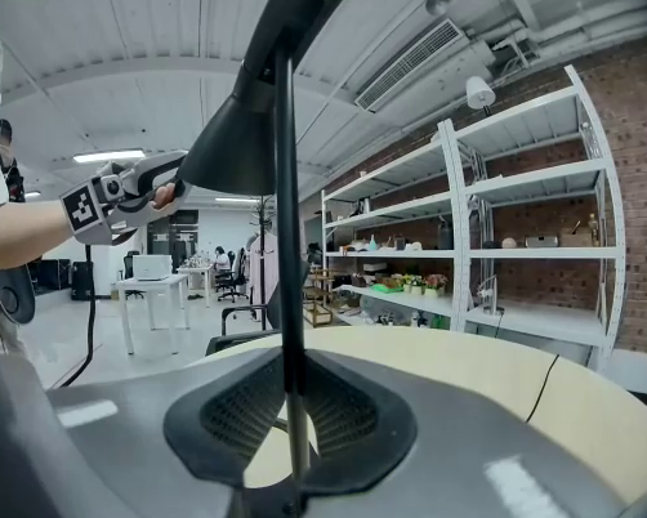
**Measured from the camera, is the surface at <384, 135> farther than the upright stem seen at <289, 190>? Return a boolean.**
true

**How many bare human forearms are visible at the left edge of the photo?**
One forearm

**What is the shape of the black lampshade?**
The black lampshade is shaped like a cone.

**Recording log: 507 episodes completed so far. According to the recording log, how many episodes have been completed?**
507 episodes

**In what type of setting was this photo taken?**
An indoor office or workspace

